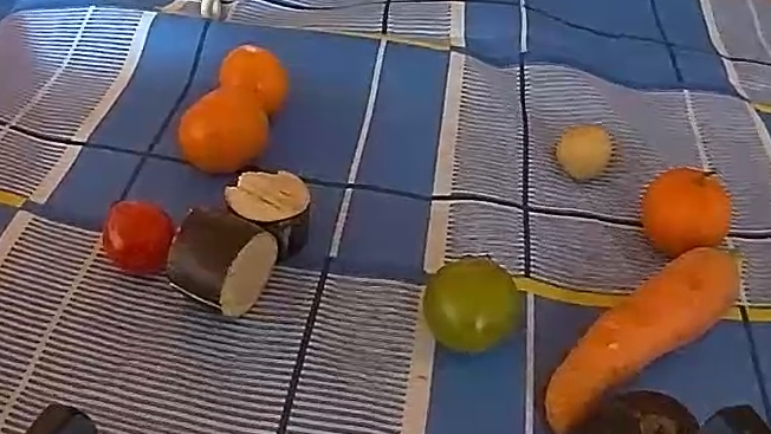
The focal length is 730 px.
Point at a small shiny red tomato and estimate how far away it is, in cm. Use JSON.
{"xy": [140, 230], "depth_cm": 26.1}
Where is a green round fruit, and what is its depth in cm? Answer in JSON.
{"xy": [468, 305], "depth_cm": 24.3}
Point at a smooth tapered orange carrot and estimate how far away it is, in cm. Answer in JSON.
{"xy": [672, 310], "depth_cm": 24.6}
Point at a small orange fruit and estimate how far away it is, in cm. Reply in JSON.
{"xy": [685, 203], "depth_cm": 28.0}
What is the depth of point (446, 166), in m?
0.33
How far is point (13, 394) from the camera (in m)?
0.22
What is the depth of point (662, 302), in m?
0.25
